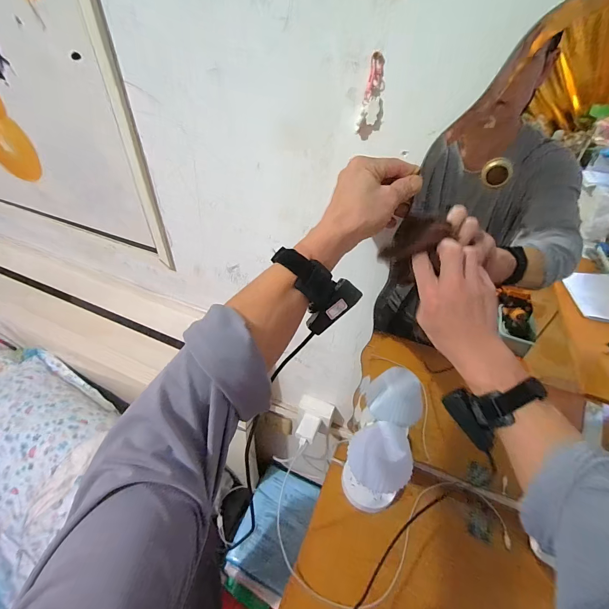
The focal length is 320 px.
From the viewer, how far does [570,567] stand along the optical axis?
0.266 metres

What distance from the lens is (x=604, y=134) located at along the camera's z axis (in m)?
2.047

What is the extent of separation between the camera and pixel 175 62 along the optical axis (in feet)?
1.483

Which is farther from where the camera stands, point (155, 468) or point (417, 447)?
point (417, 447)

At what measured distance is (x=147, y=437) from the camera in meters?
0.242

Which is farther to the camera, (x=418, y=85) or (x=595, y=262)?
(x=595, y=262)

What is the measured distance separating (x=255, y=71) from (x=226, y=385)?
1.291 ft

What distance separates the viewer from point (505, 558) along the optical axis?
0.665 meters

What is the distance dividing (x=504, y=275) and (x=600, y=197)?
1.903 m

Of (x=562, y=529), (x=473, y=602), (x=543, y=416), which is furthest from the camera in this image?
(x=473, y=602)

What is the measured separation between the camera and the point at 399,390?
27.97 inches

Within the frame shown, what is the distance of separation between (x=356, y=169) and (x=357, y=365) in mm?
425

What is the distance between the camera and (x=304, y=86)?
401mm

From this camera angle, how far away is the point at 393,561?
2.237 feet

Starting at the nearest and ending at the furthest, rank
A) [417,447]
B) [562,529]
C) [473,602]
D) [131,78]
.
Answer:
[562,529]
[131,78]
[473,602]
[417,447]

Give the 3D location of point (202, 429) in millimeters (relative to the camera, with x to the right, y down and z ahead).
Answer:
(-80, 98, 254)

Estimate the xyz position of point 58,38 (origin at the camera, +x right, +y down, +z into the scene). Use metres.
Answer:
(-0.382, -0.413, 0.505)

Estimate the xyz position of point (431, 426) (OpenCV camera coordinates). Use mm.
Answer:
(346, 332, 886)

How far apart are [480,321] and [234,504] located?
1.107m

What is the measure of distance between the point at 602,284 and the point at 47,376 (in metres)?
2.215

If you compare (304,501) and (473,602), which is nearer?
(473,602)

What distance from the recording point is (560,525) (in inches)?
11.07

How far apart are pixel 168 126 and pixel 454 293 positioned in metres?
0.502
